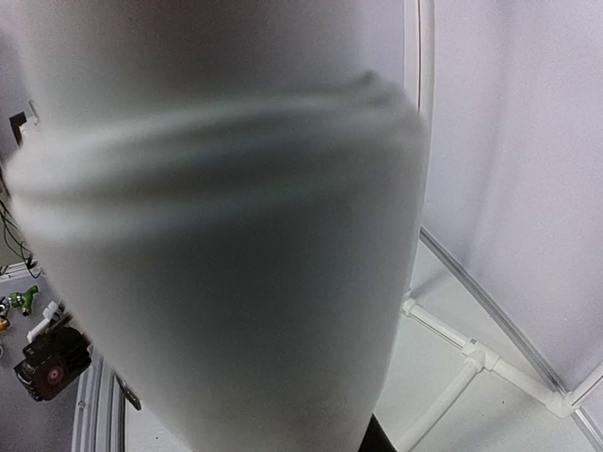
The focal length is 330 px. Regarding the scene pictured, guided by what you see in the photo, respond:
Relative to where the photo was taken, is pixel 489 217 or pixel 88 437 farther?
pixel 489 217

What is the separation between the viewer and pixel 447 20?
21.17 inches

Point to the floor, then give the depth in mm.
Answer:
(435, 360), 493 mm

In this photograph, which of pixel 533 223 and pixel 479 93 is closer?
pixel 533 223

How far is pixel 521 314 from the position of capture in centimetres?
52.3

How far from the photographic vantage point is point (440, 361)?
489 millimetres

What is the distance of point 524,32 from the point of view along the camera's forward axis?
0.38 m

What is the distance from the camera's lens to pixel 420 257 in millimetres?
716

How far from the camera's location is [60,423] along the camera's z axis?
1.291 ft

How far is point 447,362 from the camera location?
1.590 feet

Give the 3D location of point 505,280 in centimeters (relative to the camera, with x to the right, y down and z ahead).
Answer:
(43.0, 10.9, 56.2)

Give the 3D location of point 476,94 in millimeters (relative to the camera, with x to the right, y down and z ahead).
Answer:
(359, -261, 538)

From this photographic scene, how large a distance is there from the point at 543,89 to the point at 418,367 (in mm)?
504

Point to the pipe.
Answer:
[217,235]

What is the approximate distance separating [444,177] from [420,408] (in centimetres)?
51.3

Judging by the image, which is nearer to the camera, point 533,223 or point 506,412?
point 506,412

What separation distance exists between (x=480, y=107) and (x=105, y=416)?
2.904 ft

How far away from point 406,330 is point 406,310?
48 millimetres

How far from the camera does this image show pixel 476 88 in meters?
0.53
